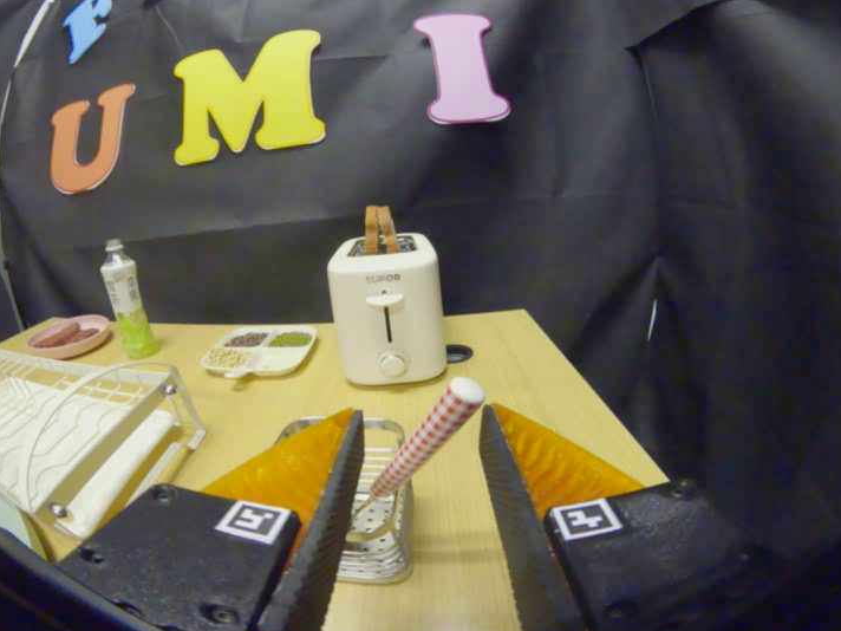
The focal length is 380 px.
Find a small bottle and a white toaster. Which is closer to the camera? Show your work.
Small bottle: at (116, 270), depth ≈ 44.8 cm
White toaster: at (384, 285), depth ≈ 38.4 cm
Compare the depths: 38.4 < 44.8
Answer: white toaster
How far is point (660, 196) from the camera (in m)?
0.703
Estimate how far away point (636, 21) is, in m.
0.578
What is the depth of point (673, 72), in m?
0.536
